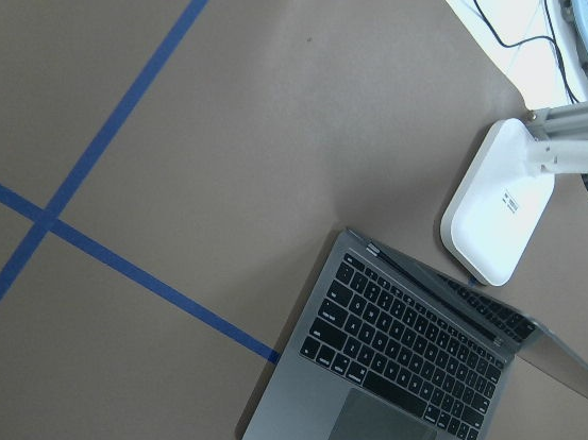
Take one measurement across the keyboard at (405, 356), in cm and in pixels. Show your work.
Real size ≈ 10.3 cm
Edges: (384, 398), (430, 310)
Apparent size = √((430 − 384)² + (398 − 310)²) = 99 px
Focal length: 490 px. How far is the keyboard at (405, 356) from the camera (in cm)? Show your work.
Distance from the camera = focal length × real size / apparent size = 490 × 10.3 / 99 = 51.0 cm
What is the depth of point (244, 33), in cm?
39.3
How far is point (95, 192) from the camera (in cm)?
34.4
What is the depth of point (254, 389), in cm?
42.0
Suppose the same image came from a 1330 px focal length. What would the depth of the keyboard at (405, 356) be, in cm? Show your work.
Distance from the camera = focal length × real size / apparent size = 1330 × 10.3 / 99 = 138.4 cm
